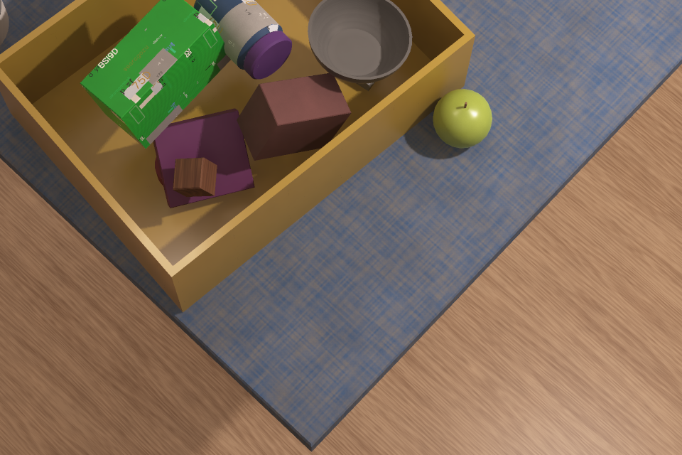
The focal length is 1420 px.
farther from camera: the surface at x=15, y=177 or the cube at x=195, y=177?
The surface at x=15, y=177.

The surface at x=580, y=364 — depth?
~2.43 m.

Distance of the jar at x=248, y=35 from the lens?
~1.43 m.

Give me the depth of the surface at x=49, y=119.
~1.55 m.

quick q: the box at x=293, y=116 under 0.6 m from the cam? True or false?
False.

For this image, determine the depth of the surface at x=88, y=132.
~1.55 m.

